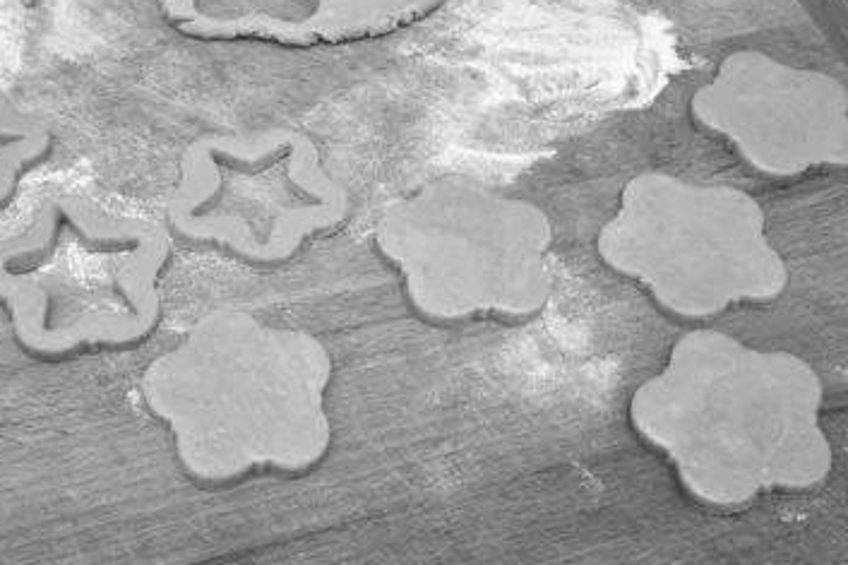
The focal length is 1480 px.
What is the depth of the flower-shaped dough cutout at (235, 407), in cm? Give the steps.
Edge pixels: (140, 385), (328, 385)
Actual size ≈ 6.5 cm
Size in pixels = 328 - 140 = 188 px
Distance from the camera = focal length · actual size / size in pixels = 1480 · 6.5 / 188 = 51.2 cm
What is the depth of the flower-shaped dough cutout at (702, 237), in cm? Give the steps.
Edge pixels: (597, 252), (778, 252)
Actual size ≈ 6.7 cm
Size in pixels = 778 - 597 = 181 px
Distance from the camera = focal length · actual size / size in pixels = 1480 · 6.7 / 181 = 54.8 cm
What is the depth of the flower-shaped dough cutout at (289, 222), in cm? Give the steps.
Edge pixels: (168, 203), (351, 203)
Actual size ≈ 7.0 cm
Size in pixels = 351 - 168 = 183 px
Distance from the camera = focal length · actual size / size in pixels = 1480 · 7.0 / 183 = 56.6 cm
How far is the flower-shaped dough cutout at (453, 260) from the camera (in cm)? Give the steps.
Edge pixels: (374, 239), (552, 239)
Actual size ≈ 6.6 cm
Size in pixels = 552 - 374 = 178 px
Distance from the camera = focal length · actual size / size in pixels = 1480 · 6.6 / 178 = 54.9 cm
